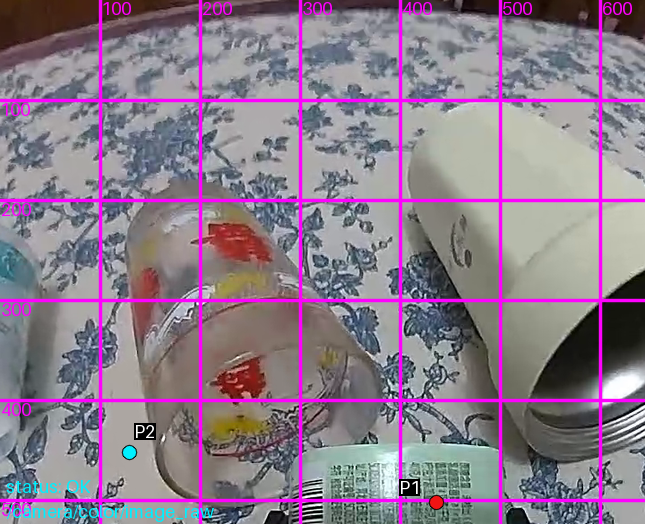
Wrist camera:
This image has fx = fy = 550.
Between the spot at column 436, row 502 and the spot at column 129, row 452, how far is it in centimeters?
Approximately 12.6 centimetres
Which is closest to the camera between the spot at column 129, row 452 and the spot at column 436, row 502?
The spot at column 436, row 502
